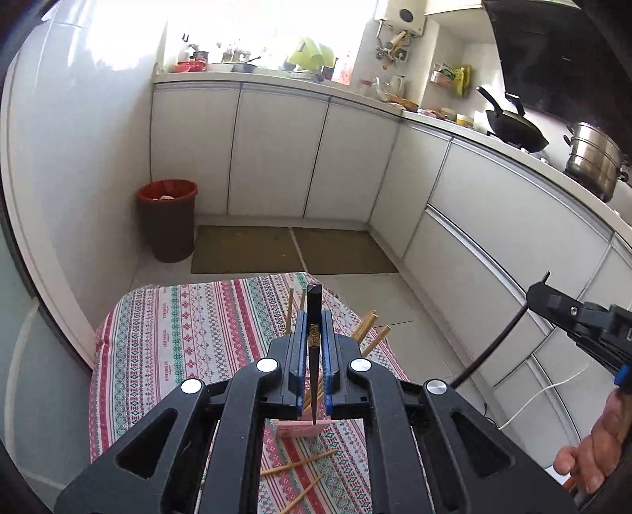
Give the depth of pixel (382,270) relative to the camera. Measure in mm. Roughly is fine. Answer in a sentence.
Pixel (382,270) sits about 1195 millimetres away.
Can you tell how far pixel (253,180) is from the camera in mm? Roughly is fine. Tell me briefly.
About 1081 millimetres from the camera.
Can you tell me which is farther away, pixel (280,153) or pixel (394,401)? Answer in a sentence.
Pixel (280,153) is the farther one.
How far back from the lens is pixel (425,98) in mm? Roughly is fine. Answer in a sentence.
Its depth is about 1205 millimetres.
Measure pixel (425,98) to pixel (382,270), straight line. Measure in mm. Roughly is fine. Answer in a sentence.
I'd say 1148 millimetres.
